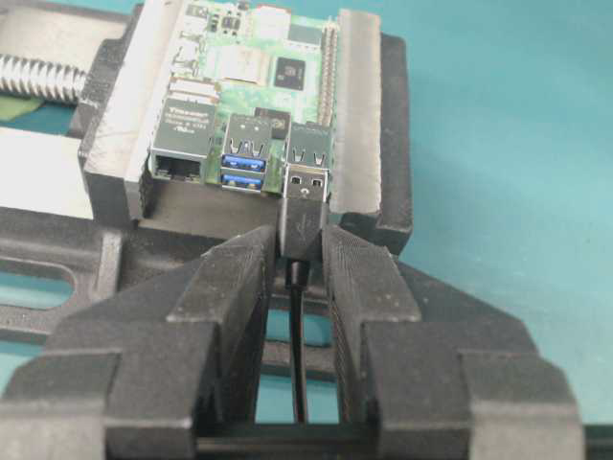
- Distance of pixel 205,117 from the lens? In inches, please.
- 7.8 in
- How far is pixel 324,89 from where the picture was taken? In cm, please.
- 23.2 cm
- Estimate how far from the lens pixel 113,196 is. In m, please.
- 0.204 m
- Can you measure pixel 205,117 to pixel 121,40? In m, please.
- 0.076 m
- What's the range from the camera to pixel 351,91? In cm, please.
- 24.4 cm
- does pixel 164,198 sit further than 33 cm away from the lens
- no
